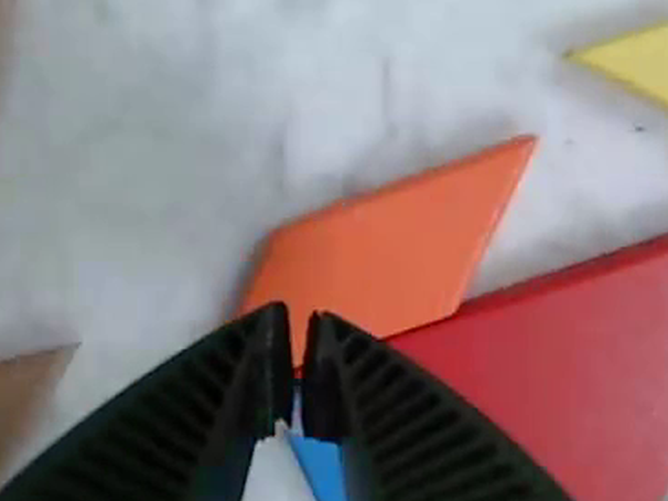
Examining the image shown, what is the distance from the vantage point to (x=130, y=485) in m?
0.092

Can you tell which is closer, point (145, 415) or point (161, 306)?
point (145, 415)

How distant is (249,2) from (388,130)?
0.034 meters

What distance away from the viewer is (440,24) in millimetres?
144

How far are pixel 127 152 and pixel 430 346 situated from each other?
0.067 metres

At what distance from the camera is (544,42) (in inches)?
5.65

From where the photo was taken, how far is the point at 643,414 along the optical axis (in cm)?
14.8

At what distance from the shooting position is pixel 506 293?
0.493 feet

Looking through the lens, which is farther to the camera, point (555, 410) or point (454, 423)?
point (555, 410)

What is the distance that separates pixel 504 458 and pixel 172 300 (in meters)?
0.082

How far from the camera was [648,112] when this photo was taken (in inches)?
5.72

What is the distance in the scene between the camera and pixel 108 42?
15.0 cm

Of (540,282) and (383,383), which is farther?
(540,282)

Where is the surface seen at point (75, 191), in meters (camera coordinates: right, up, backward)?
(-0.049, 0.011, -0.157)

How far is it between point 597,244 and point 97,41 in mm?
99

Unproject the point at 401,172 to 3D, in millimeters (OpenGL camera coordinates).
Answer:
(12, 14, -151)

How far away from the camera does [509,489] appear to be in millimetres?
92

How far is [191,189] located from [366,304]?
39 mm

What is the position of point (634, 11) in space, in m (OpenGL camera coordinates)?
(0.052, 0.041, -0.141)

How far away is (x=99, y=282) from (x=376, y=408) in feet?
0.248

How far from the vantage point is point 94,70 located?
151 mm
